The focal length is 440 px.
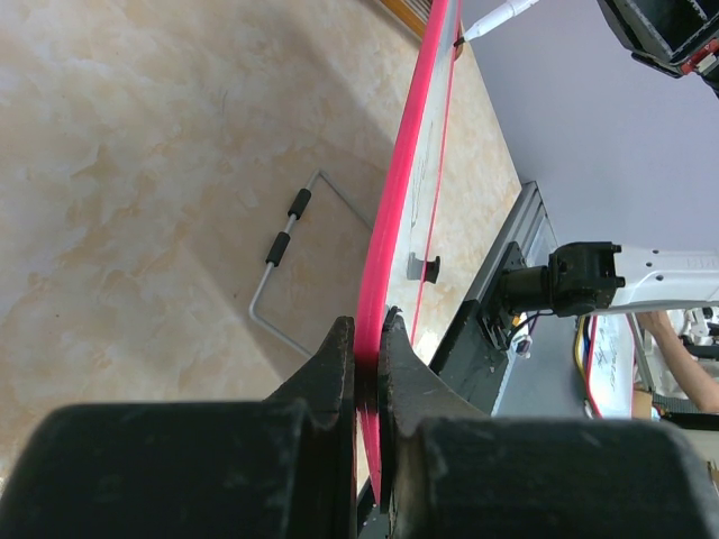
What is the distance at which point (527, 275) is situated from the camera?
1.978 ft

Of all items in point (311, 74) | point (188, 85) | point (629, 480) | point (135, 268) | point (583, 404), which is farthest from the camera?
point (583, 404)

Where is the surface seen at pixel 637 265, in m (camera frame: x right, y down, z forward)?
(0.327, -0.006, 0.522)

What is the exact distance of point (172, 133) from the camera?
277 mm

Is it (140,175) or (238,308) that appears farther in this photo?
(238,308)

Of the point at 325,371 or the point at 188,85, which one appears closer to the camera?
the point at 325,371

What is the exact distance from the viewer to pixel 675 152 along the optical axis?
0.703 meters

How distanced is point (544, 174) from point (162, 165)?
72.9 centimetres

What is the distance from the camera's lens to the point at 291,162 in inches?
13.99

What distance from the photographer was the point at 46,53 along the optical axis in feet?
0.747

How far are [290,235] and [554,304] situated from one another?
1.261 ft

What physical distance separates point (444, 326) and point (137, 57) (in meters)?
0.386

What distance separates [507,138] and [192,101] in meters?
0.656

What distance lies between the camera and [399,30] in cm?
53.1

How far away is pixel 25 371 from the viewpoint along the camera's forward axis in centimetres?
20.1

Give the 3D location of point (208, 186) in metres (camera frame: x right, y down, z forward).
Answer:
(-0.104, -0.056, 0.291)

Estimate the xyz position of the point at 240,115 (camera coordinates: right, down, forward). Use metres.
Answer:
(-0.092, -0.114, 0.322)

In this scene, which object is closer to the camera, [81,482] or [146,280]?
[81,482]

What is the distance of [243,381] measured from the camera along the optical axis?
0.954ft

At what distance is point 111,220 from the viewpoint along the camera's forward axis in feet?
0.790

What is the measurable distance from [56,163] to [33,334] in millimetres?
87

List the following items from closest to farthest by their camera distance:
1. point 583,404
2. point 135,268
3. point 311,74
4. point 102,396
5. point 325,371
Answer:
1. point 325,371
2. point 102,396
3. point 135,268
4. point 311,74
5. point 583,404

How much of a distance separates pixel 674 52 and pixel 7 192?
0.359 meters
